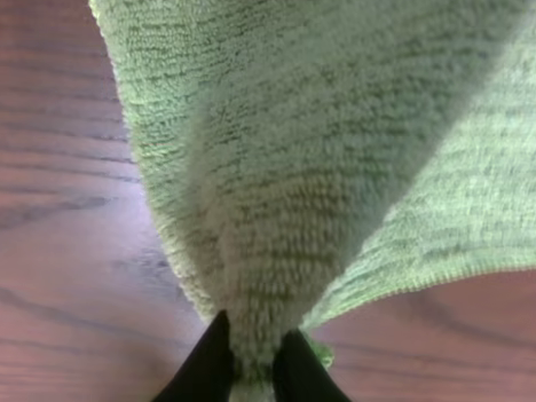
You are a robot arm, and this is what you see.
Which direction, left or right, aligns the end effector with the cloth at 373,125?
right
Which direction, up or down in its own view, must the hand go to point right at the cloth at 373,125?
up
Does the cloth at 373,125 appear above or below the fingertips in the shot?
above
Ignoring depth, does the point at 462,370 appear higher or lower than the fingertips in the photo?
lower
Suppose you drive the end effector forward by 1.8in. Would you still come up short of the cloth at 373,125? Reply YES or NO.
YES
